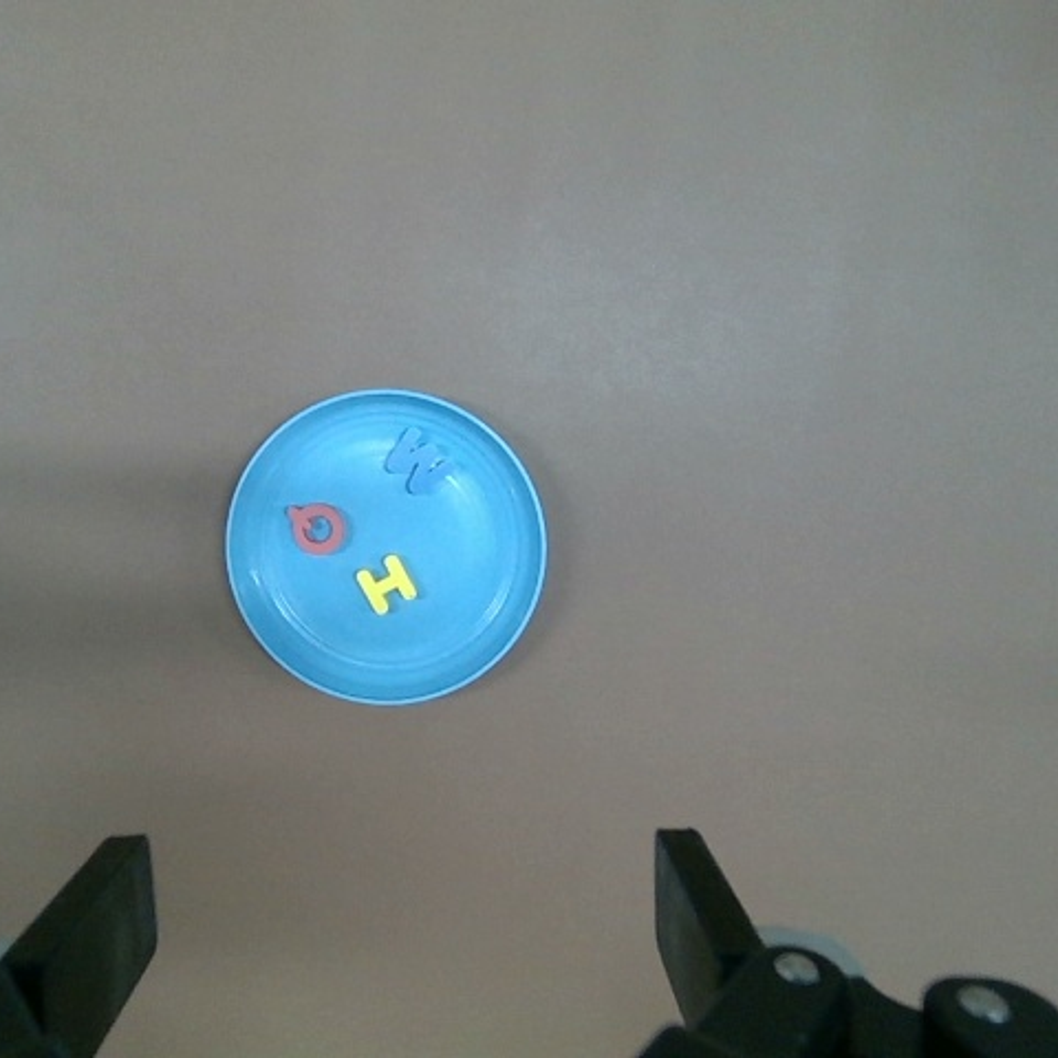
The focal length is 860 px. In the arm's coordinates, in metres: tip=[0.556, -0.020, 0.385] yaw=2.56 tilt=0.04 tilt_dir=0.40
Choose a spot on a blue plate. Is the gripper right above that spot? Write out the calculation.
Blue plate: pixel (386, 530)
Where the gripper would land: (453, 537)
Error right in the picture ~ -0.042 m
Error up in the picture ~ 0.004 m
Picture right, in the arm's axes = (cos(yaw), sin(yaw)) = (cos(2.56), sin(2.56)) = (-0.836, 0.549)
Picture up, in the arm's axes = (-sin(yaw), cos(yaw)) = (-0.549, -0.836)
Move = error right * picture right + error up * picture up = -0.042 * (-0.836, 0.549) + 0.004 * (-0.549, -0.836) = (0.033, -0.026) m
Target = tip + move = (0.556, -0.020) + (0.033, -0.026) = (0.589, -0.046) m
Length of the move = sqrt(0.033**2 + (-0.026)**2) = 0.042 m
Lined up (within 0.02 m)? 0.042 >= 0.02, so no
